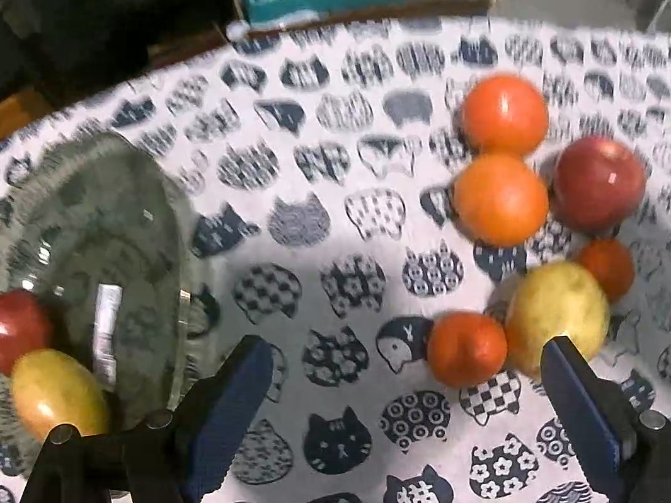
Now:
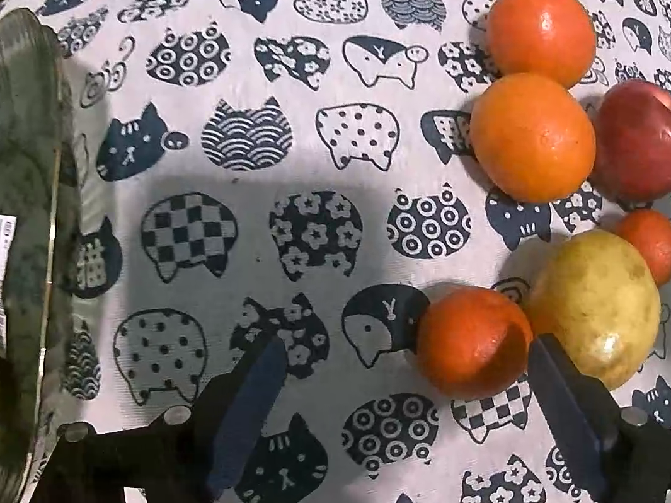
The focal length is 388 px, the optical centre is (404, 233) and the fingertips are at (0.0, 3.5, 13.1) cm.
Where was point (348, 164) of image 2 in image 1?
[371, 235]
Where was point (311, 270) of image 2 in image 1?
[352, 310]
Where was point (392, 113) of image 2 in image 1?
[398, 194]
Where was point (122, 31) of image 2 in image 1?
[191, 147]
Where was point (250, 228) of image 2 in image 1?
[309, 285]
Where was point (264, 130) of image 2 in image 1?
[311, 218]
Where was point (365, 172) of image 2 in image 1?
[383, 239]
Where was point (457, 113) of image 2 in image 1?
[446, 188]
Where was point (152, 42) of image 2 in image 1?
[218, 156]
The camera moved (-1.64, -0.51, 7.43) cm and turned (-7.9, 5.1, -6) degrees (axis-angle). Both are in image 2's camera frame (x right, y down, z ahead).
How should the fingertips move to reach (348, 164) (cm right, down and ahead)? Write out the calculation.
In image 1: (371, 235)
Lens distortion: too large to triangulate
Estimated depth ≈ 17.0 cm
Right of the camera = (x − centre x) × depth / focal length = (348 − 404) × 17.0 / 388 = -2.5 cm
Down from the camera = (y − centre y) × depth / focal length = (164 − 233) × 17.0 / 388 = -3.0 cm
Offset = (right, down, depth) − fingertips = (-2.5, -3.0, 17.0) − (0.0, 3.5, 13.1) = (-2.5, -6.5, 3.9) cm
Between the fingers? no
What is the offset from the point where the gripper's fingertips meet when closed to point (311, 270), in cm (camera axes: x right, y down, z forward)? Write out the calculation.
In image 1: (352, 310)
Lens distortion: small
Without the rotation = (352, 310) rotated by (7.9, -5.1, 6) degrees = (312, 249)
Disparity in y = 249 − 270 = -21 px
Pixels from centre = 249 − 233 = 16 px
Depth = (focal length × move down − pixels from centre × move ahead) / disparity = (388 × (-0.51) − 16 × 7.43) / (-21) = (-197.88 − 118.88) / (-21) = -316.76 / (-21) = 15.1 cm
Right of the camera = (x − centre x) × depth / focal length = (311 − 404) × 15.1 / 388 = -3.6 cm
Down from the camera = (y − centre y) × depth / focal length = (270 − 233) × 15.1 / 388 = 1.4 cm
Offset = (right, down, depth) − fingertips = (-3.6, 1.4, 15.1) − (0.0, 3.5, 13.1) = (-3.6, -2.1, 2.0) cm
Between the fingers? no
